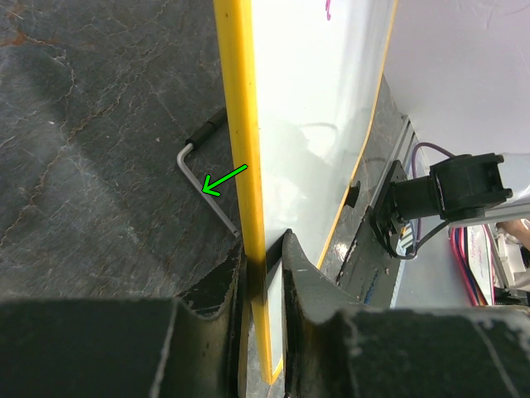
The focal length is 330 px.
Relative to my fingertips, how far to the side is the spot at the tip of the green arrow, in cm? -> It's 4.6 cm to the left.
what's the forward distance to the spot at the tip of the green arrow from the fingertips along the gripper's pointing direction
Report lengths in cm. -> About 8.1 cm.
